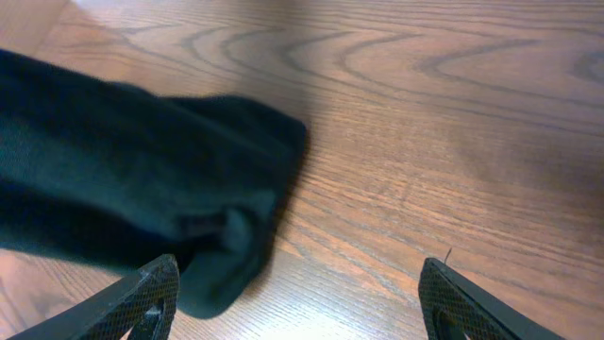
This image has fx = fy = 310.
Find the distance between the spot at <358, 114> and the camera. Tell me briefly. -> Close to 35.5 centimeters.
Can you tell if the spot at <511, 53> is closer to the camera than the spot at <426, 20>? (yes/no) -> Yes.
Give the depth of the spot at <310, 195> relative to the camera. Tell me briefly. -> Close to 34.5 centimeters.
Guess how far the spot at <555, 280> is from the lens. Tell me briefly. -> That's 23.9 centimeters.
Find the depth of the spot at <532, 167>. Tell me briefly. -> Roughly 26.9 centimeters.
